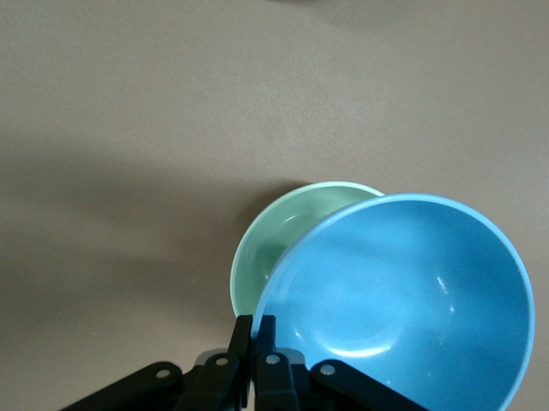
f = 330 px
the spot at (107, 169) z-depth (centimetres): 23.4
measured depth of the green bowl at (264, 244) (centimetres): 23.9
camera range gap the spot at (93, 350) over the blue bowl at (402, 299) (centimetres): 8.8
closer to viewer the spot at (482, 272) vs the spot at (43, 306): spot at (482, 272)
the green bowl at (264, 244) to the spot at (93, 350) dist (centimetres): 16.2
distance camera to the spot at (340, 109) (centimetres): 25.3
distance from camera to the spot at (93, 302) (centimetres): 25.2
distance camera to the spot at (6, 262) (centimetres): 23.5
